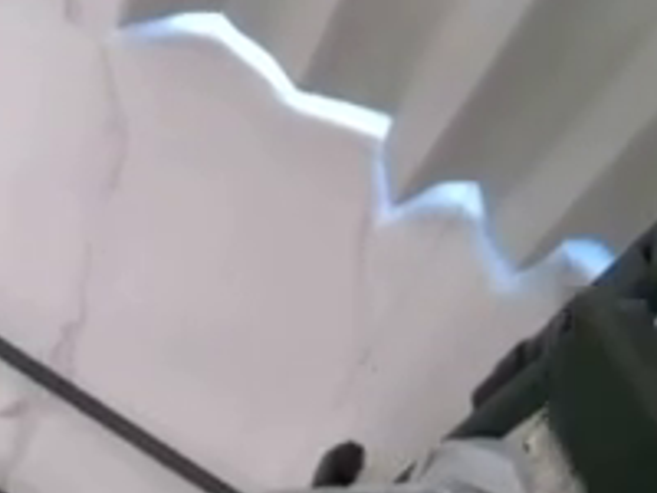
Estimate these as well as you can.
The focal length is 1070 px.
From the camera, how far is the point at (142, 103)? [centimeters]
137.8 cm, roughly.
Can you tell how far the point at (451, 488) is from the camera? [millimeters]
Somewhere near 653 mm.
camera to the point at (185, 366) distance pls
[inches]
Estimated at 46.5 in.
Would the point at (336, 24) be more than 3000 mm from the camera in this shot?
No
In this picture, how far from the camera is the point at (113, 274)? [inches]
Close to 47.8 in.
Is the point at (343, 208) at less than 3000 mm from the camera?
Yes
